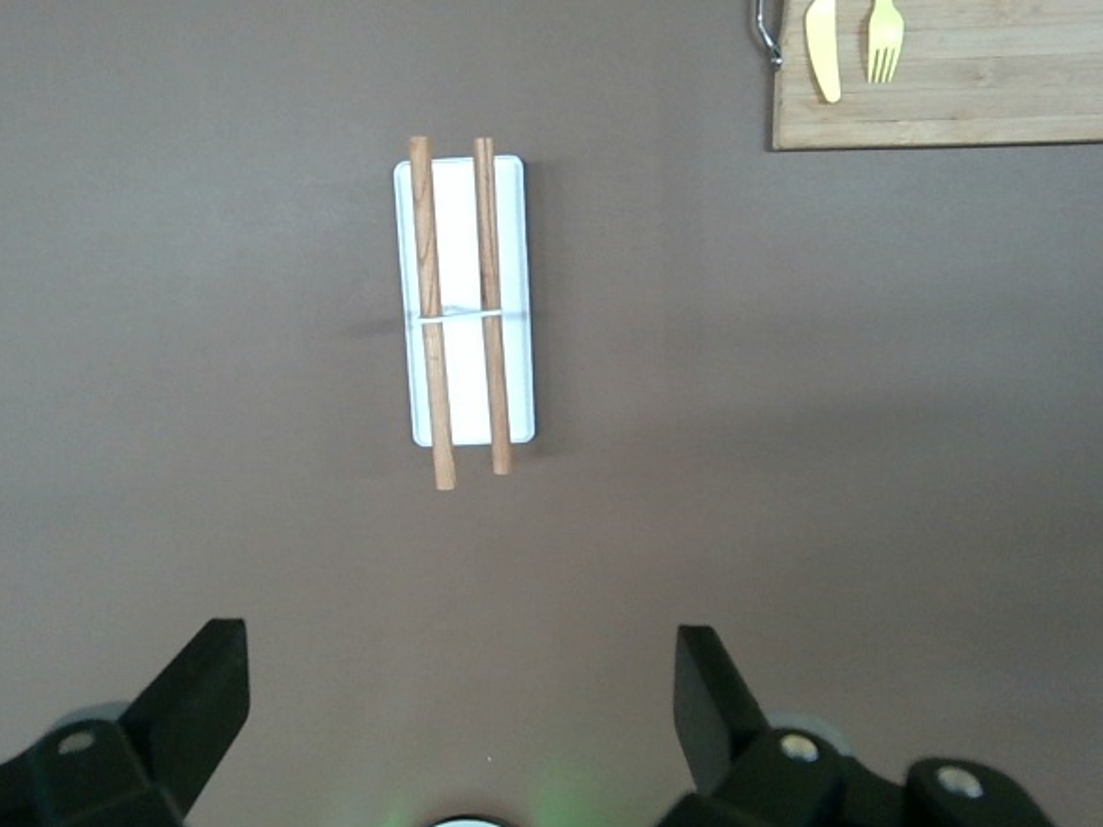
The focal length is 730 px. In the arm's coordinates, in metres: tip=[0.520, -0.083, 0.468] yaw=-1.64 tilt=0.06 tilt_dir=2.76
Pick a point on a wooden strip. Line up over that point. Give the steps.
Wooden strip: at (421, 147)
Going straight down, the gripper lands at: (504, 401)
Error right in the image: about -0.050 m
Error up in the image: about 0.174 m
Image right, in the arm's axes = (cos(yaw), sin(yaw)) = (cos(-1.64), sin(-1.64)) = (-0.069, -0.998)
Image up, in the arm's axes = (-sin(yaw), cos(yaw)) = (0.998, -0.069)
Move = error right * image right + error up * image up = -0.050 * (-0.069, -0.998) + 0.174 * (0.998, -0.069) = (0.177, 0.038) m
Target = tip + move = (0.520, -0.083) + (0.177, 0.038) = (0.697, -0.045) m
Distance to move = sqrt(0.177^2 + 0.038^2) = 0.181 m
Lined up already (within 0.02 m)? 0.181 >= 0.02, so no
